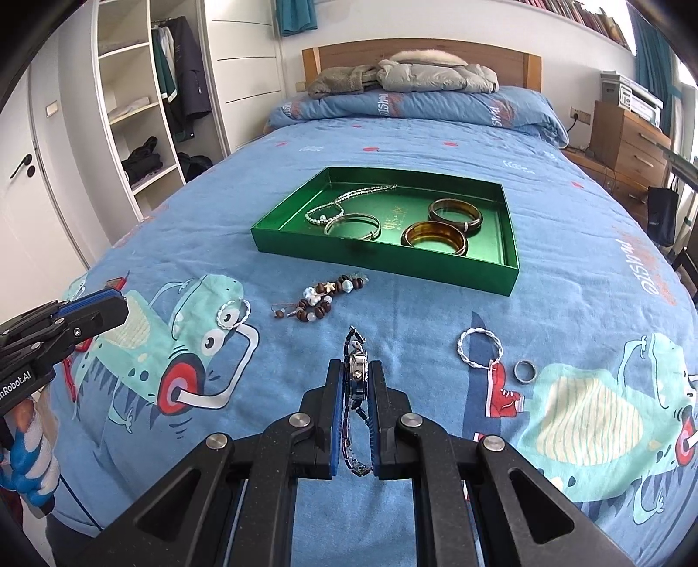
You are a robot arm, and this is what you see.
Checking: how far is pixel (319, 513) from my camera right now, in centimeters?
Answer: 13.2
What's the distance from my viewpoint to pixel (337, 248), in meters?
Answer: 0.275
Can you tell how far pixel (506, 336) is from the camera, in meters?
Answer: 0.202
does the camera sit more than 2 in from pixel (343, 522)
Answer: yes
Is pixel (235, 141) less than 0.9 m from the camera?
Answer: no
